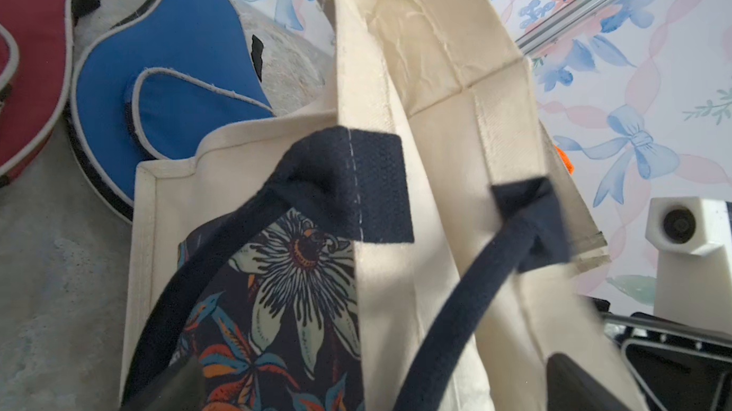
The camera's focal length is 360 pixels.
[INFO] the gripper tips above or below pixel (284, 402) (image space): Above
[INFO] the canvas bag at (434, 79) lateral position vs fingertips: Right: 2.8 cm
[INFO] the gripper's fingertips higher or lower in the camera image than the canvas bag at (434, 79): Lower
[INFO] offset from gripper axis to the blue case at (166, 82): Left: 16.7 cm; up: 1.6 cm
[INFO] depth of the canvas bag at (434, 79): 17.4 cm
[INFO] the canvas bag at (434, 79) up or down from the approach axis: Up
